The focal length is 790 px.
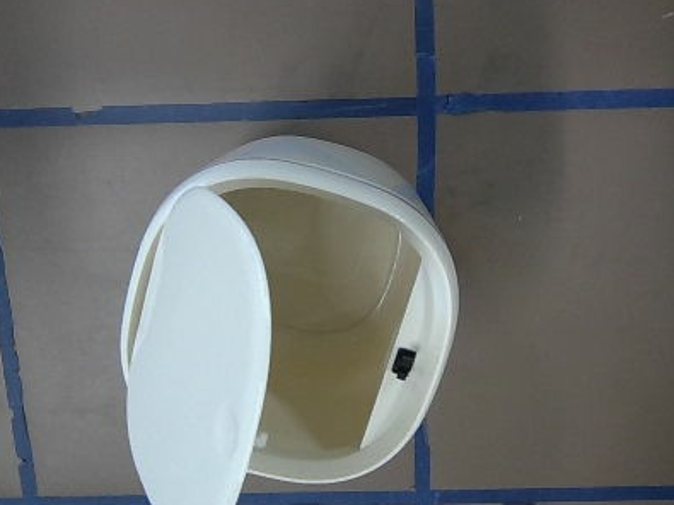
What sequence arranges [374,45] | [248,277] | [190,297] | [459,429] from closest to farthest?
[248,277] < [190,297] < [374,45] < [459,429]

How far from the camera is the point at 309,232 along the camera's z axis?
1.438 ft

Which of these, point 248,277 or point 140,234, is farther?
point 140,234

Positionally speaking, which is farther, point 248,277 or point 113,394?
point 113,394

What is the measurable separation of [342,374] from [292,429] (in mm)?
70

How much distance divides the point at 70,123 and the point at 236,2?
0.111 metres

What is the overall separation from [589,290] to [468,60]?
14.8cm

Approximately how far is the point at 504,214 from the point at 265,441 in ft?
0.618

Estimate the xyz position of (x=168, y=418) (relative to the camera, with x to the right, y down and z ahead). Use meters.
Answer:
(-0.060, 0.059, 0.279)

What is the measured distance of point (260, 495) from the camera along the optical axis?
1.611ft

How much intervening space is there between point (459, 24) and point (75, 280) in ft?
0.840

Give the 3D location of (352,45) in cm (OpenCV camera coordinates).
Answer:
(0.8, -10.8, 41.3)

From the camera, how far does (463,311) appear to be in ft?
1.485

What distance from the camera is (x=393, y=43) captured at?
412 millimetres

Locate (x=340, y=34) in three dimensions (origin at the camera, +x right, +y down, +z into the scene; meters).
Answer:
(0.002, -0.113, 0.412)

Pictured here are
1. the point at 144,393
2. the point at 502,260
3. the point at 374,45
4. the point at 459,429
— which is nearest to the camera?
the point at 144,393

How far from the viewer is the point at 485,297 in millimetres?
450

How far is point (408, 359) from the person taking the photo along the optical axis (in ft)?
1.044

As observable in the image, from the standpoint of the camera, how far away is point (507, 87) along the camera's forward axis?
1.366ft

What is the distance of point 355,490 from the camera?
0.488m

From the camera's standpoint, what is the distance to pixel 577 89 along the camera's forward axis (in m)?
0.415

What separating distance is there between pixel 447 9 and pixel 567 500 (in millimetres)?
303

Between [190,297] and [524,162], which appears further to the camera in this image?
[524,162]
